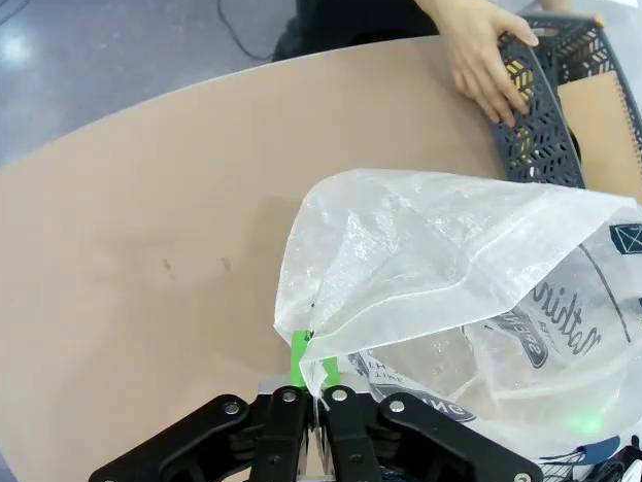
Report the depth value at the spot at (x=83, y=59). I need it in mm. The camera is 1095 millimeters from the spot at (x=83, y=59).
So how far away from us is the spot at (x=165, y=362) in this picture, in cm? Depth: 33.8 centimeters.
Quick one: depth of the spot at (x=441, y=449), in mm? The spot at (x=441, y=449) sits about 82 millimeters away.
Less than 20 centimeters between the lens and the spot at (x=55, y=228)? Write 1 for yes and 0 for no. 0
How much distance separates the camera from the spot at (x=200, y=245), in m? It's 0.358 meters away.
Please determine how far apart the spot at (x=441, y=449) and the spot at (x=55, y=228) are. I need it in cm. The distance is about 39.9 centimeters.
